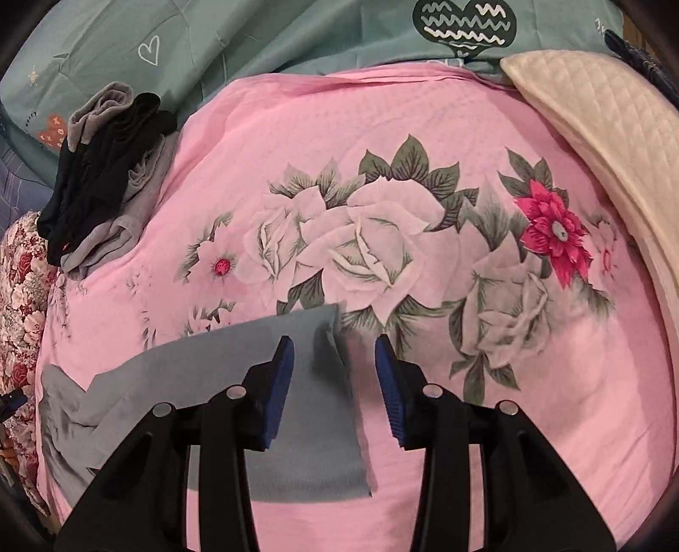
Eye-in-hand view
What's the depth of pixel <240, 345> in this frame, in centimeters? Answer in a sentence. Relative to the camera, pixel <240, 345> sits at a depth of 15.9 cm.
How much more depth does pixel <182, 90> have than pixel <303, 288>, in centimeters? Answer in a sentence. Relative to the camera, pixel <182, 90> is deeper than pixel <303, 288> by 7.4 cm.
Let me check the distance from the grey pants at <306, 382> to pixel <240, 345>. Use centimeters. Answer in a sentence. From the grey pants at <306, 382> to pixel <240, 345> it is 5.2 cm.
